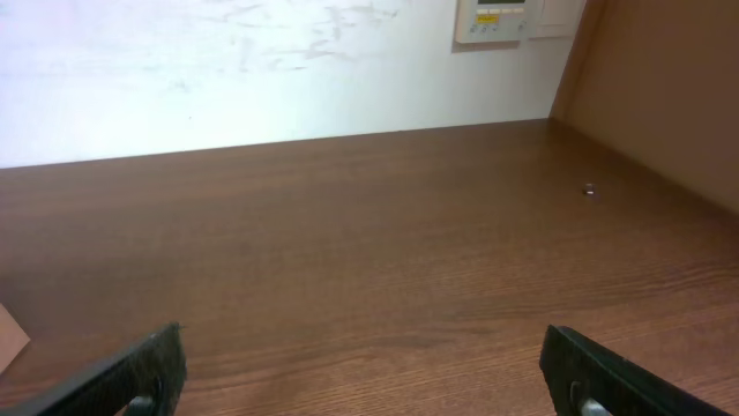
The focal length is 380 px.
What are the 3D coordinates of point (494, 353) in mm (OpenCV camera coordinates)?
(99, 113, 287)

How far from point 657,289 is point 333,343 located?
30.2 centimetres

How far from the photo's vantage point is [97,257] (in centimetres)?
37.8

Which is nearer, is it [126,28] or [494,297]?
[494,297]

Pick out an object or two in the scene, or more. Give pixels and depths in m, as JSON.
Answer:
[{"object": "small screw", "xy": [590, 190], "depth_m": 0.494}, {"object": "wall control panel", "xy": [499, 20], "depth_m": 0.601}]

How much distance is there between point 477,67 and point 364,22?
21.4 centimetres

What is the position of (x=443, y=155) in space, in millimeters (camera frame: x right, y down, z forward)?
(120, -79, 581)

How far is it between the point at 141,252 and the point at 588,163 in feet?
1.983

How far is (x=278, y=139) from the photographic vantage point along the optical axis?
61.8 centimetres

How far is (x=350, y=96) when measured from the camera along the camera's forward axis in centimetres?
60.9

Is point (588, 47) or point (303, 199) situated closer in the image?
point (303, 199)

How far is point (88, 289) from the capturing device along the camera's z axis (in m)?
0.340

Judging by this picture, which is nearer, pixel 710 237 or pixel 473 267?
pixel 473 267

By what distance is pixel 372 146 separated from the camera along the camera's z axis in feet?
1.997

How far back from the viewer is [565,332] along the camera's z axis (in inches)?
3.40

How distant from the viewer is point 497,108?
0.692 m

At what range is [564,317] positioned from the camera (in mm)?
317

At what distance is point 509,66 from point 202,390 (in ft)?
2.142
